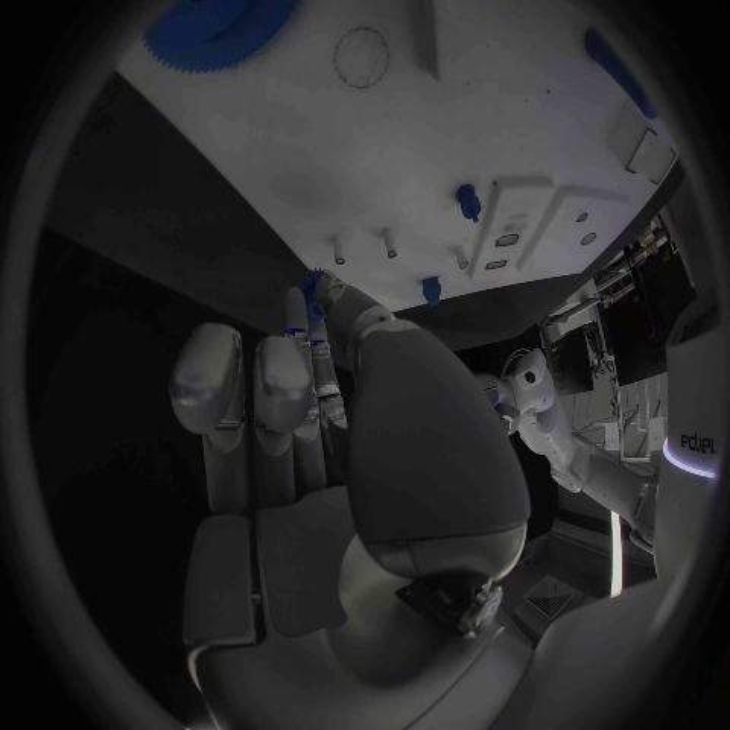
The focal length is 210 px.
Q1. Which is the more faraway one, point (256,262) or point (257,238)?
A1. point (256,262)

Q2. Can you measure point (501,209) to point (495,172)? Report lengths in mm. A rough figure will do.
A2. 26

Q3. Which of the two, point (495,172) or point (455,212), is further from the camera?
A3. point (455,212)

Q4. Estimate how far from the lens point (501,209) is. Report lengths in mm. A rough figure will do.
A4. 115

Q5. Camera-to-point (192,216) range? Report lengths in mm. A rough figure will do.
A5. 97

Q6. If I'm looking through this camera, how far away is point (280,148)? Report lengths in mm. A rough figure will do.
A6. 78

